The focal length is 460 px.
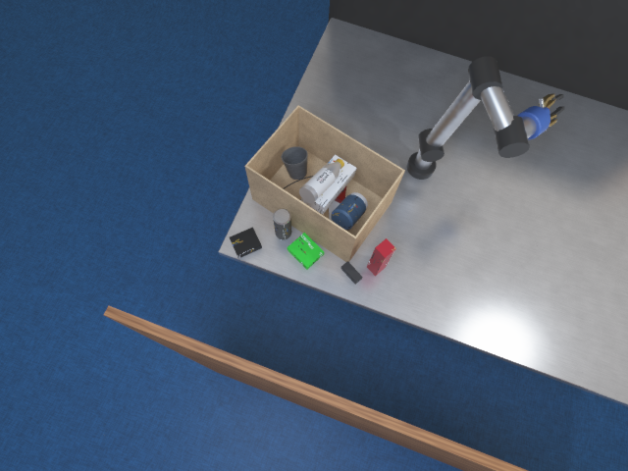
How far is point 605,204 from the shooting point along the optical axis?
1.56 meters

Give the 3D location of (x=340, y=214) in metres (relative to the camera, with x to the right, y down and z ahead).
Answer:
(0.081, -0.063, 1.384)

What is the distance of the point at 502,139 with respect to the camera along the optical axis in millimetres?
1136

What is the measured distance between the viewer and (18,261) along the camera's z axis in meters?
2.27

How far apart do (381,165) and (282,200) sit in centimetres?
31.4

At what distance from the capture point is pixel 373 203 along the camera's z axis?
153.6cm

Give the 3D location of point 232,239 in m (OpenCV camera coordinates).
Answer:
(-0.255, 0.013, 1.450)

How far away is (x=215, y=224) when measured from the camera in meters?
2.37

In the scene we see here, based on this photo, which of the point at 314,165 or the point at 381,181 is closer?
the point at 381,181

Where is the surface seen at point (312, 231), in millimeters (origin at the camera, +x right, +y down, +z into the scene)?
(-4, -14, 1422)

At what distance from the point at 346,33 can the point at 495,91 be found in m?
0.85

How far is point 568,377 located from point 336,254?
773 millimetres

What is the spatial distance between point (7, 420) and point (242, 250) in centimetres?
144.8

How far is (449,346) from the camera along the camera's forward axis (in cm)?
217.5

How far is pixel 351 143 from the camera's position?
1.39 meters

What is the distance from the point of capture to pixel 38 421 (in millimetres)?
2016

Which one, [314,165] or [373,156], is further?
[314,165]

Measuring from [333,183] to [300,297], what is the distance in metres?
0.96

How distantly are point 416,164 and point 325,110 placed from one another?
388 millimetres

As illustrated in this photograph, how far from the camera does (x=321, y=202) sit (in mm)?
1364
